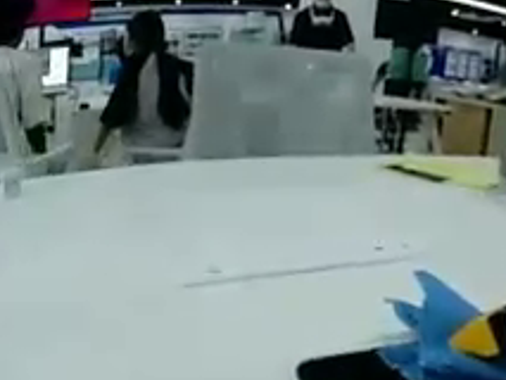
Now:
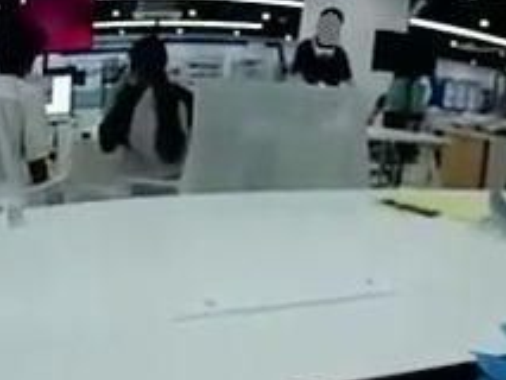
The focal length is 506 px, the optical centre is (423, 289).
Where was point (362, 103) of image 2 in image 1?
[365, 70]
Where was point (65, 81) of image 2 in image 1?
[62, 53]
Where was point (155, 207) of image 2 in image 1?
[157, 175]
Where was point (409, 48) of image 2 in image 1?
[411, 17]
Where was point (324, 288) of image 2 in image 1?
[332, 254]
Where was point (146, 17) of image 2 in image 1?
out of view
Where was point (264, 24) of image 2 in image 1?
out of view
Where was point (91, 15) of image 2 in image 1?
out of view
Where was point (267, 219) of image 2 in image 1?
[271, 185]
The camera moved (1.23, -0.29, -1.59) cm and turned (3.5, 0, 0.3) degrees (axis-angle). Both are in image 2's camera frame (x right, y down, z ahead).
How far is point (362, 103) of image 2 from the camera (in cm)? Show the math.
Same point in image 1: (365, 70)
Lens distortion: too large to triangulate
Depth by eye ≈ 123.5 cm
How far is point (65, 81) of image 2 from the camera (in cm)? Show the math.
Same point in image 1: (62, 53)
Lens distortion: too large to triangulate
Depth by eye ≈ 216.7 cm
